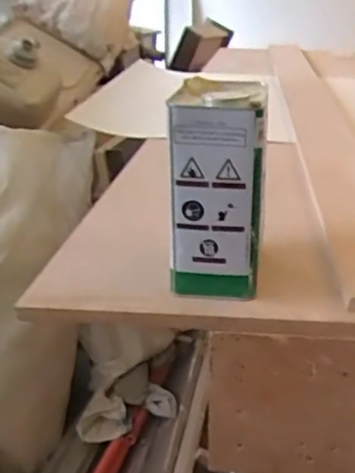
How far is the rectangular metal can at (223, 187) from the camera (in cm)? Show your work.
Edge pixels: (216, 79), (216, 297)
Physical size ≈ 26.6 cm
Size in pixels = 297 − 79 = 218 px
Focal length ≈ 600 px
Distance = focal length × physical size ÷ size in pixels = 600 × 26.6 ÷ 218 = 73.2 cm
